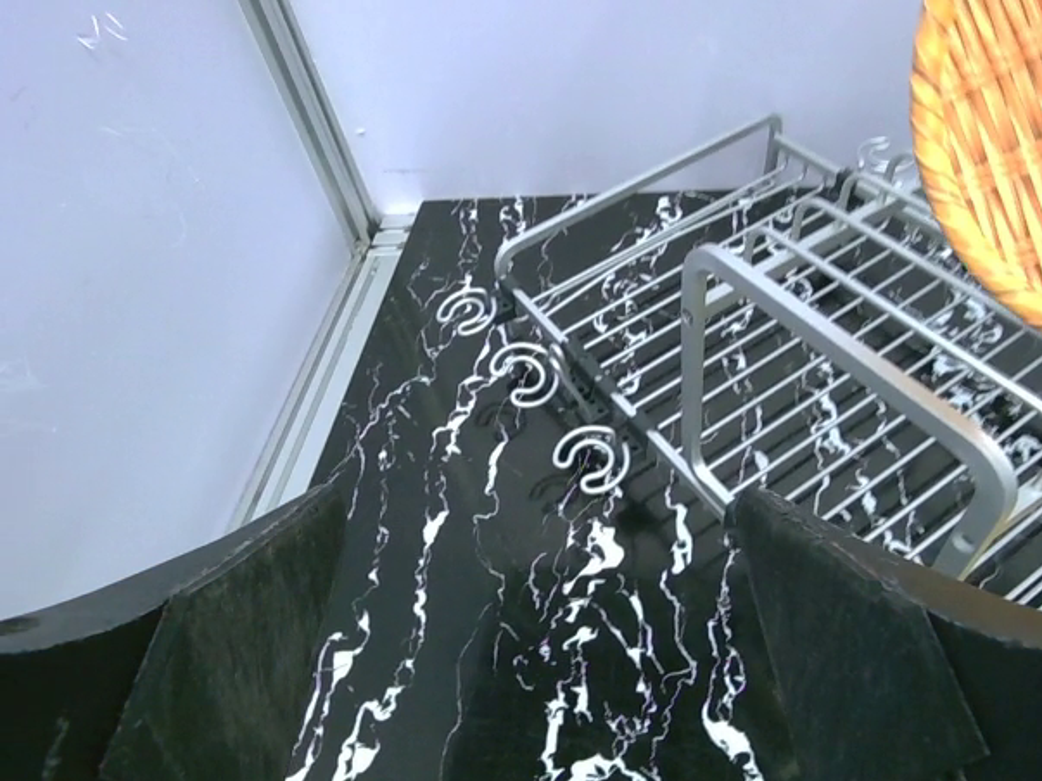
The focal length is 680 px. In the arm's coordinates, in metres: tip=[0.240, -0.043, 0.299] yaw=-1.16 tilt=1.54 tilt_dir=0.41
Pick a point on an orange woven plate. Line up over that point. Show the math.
Orange woven plate: pixel (1008, 85)
Where the gripper would land: (622, 778)
Gap right in the image ≈ 0.139 m
Gap up in the image ≈ 0.124 m
Image right, in the arm's axes = (cos(yaw), sin(yaw)) = (cos(-1.16), sin(-1.16)) = (0.399, -0.917)
Image up, in the arm's axes = (-sin(yaw), cos(yaw)) = (0.917, 0.399)
Move = gap right × image right + gap up × image up = 0.139 × (0.399, -0.917) + 0.124 × (0.917, 0.399) = (0.169, -0.078) m
Target = tip + move = (0.240, -0.043) + (0.169, -0.078) = (0.409, -0.121) m
Length of the move = √(0.169² + (-0.078)²) = 0.186 m
Lined up before the move (within 0.02 m)? 0.186 ≥ 0.02, so no
